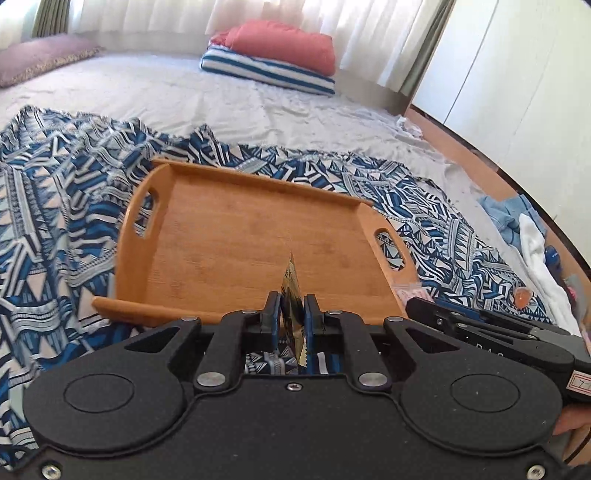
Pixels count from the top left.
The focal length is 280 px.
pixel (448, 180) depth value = 86.2 cm
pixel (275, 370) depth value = 21.6 cm
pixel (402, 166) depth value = 72.7 cm
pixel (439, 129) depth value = 125.2 cm
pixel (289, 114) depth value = 81.3 cm
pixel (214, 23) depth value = 110.6 cm
